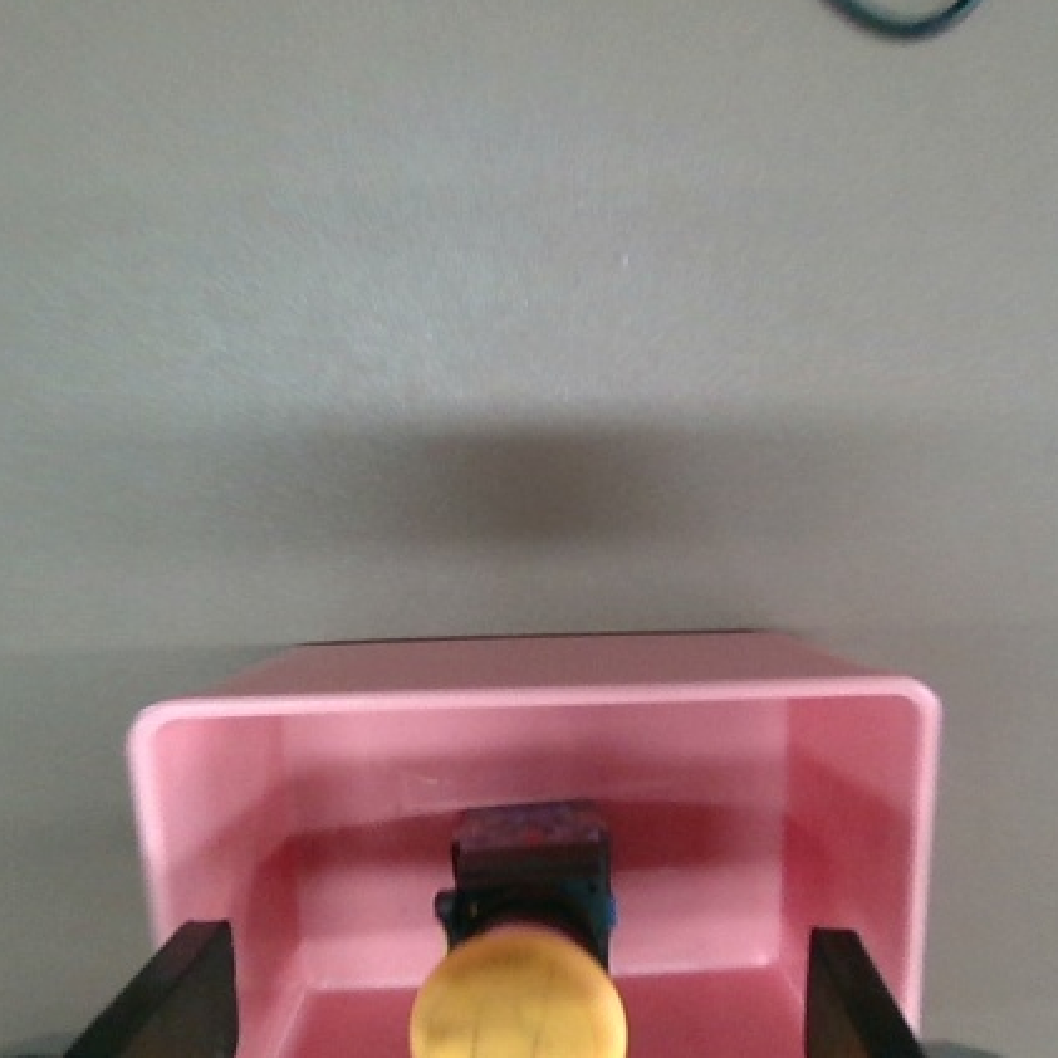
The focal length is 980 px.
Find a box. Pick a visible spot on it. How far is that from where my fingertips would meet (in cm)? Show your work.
Where the fingertips would meet: at (530, 953), depth ≈ 16.4 cm
Box: at (757, 772), depth ≈ 25.4 cm
Forward = object depth - fingertip depth = 25.4 - 16.4 = 9.0 cm
Right of the fingertips ≈ 5.3 cm
Down from the fingertips ≈ -1.5 cm
Straight-line distance = sqrt(forward^2 + right^2 + down^2) = sqrt(9.0^2 + 5.3^2 + (-1.5)^2) = 10.6 cm
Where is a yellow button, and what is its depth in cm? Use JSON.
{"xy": [518, 1021], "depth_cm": 16.4}
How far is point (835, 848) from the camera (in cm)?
22.6
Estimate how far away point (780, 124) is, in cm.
22.7
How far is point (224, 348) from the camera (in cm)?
22.4
